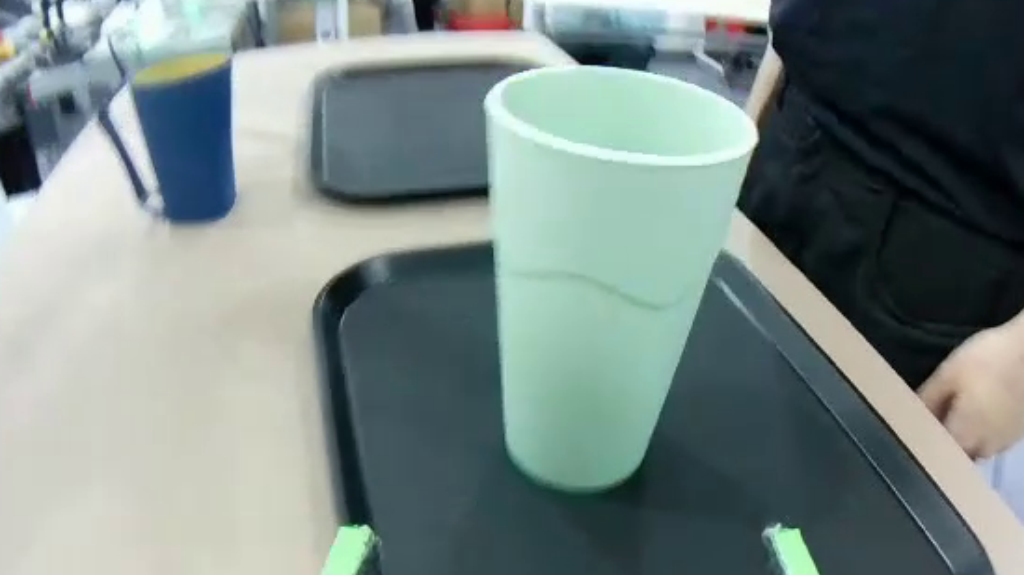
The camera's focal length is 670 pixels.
I need the width of the tumbler.
Answer:
0.077 m.
how far is it the blue cup near (185,131) to the tumbler near (613,272)
Answer:
0.344 m.
